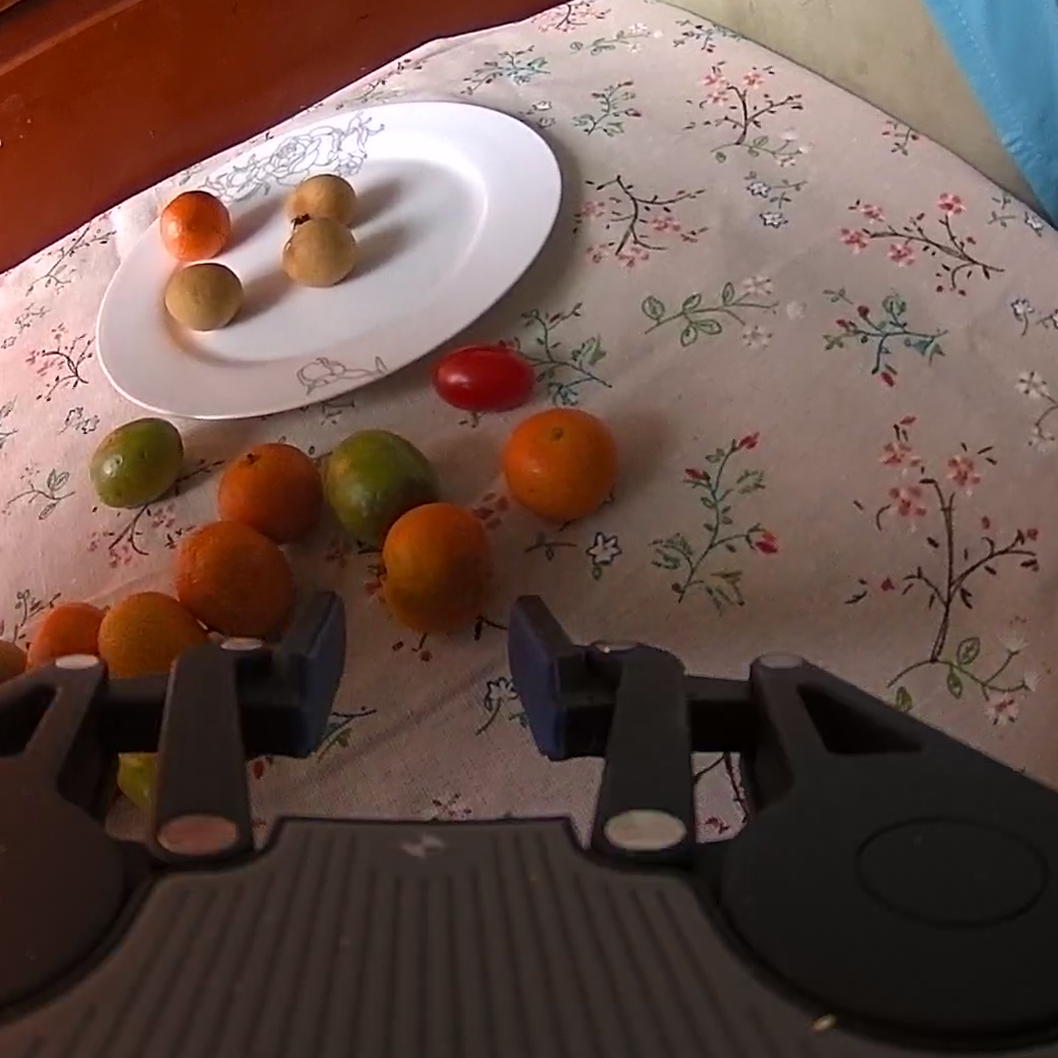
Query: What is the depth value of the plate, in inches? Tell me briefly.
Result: Roughly 12.3 in.
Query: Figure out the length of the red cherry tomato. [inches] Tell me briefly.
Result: close to 1.2 in
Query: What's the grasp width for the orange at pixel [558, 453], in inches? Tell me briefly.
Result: Roughly 1.2 in.
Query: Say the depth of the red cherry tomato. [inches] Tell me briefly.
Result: 8.9 in.
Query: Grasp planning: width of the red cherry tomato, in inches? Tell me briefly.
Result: 0.8 in, roughly.
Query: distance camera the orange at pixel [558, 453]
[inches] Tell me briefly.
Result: It's 7.4 in away.
